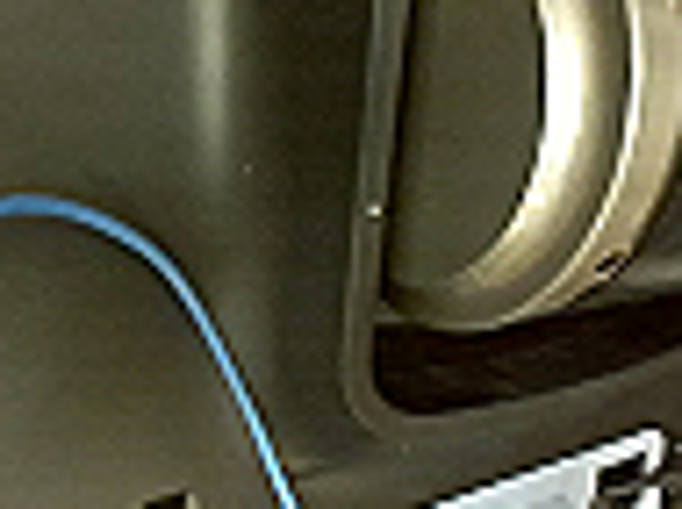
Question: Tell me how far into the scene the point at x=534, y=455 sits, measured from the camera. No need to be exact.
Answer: 12 inches

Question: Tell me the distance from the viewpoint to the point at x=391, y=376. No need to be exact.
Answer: 9 inches

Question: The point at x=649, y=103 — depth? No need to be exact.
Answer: 6 inches

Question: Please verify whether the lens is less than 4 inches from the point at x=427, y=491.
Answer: No

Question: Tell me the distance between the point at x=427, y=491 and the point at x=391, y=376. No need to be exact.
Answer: 2 inches

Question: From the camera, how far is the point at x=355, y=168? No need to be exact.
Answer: 7 inches

